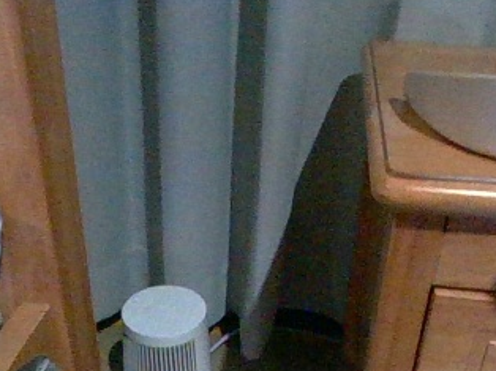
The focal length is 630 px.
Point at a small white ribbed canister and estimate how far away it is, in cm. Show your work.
Pixel: (168, 370)
Endpoints: (123, 367), (210, 364)
Apparent size = √((210 − 123)² + (367 − 364)²) = 87 px
Physical size ≈ 11.1 cm
Distance = focal length × physical size / apparent size = 630 × 11.1 / 87 = 80.4 cm
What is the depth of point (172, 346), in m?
0.766
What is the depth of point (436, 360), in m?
0.509
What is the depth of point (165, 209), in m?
0.869
